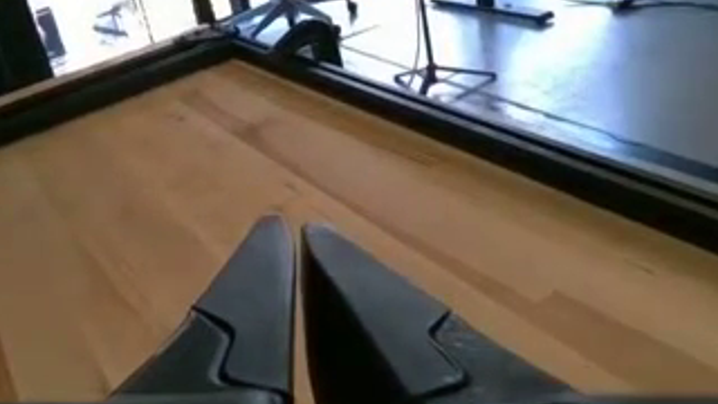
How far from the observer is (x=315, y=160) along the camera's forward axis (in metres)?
0.55

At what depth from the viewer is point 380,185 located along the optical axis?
1.648 feet

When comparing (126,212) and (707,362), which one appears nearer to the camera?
(707,362)

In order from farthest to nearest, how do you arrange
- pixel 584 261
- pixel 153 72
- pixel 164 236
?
pixel 153 72
pixel 164 236
pixel 584 261

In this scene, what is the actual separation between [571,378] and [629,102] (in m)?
2.46

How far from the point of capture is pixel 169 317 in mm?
408

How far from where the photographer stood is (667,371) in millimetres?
328

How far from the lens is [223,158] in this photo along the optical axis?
579 millimetres

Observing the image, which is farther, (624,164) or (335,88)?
(335,88)

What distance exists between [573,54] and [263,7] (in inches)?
65.13

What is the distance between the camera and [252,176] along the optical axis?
1.781 ft

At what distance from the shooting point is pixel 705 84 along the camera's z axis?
263.2 centimetres

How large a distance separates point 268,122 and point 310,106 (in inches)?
1.63

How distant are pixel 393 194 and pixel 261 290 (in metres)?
0.41

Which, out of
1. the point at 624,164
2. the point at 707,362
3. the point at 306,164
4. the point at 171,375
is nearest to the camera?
the point at 171,375

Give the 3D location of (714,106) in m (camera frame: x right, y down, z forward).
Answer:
(1.105, -0.311, 2.482)

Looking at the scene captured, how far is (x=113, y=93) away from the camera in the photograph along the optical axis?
0.75 m

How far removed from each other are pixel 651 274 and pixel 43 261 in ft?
1.20

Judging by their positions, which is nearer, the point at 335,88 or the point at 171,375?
the point at 171,375

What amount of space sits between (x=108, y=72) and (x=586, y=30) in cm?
282.0

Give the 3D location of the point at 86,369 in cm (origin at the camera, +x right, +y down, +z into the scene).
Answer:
(-14.4, 8.9, 37.9)

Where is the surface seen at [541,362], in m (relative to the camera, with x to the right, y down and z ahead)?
(0.077, 0.068, 0.342)

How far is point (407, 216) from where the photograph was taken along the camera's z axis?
463 mm
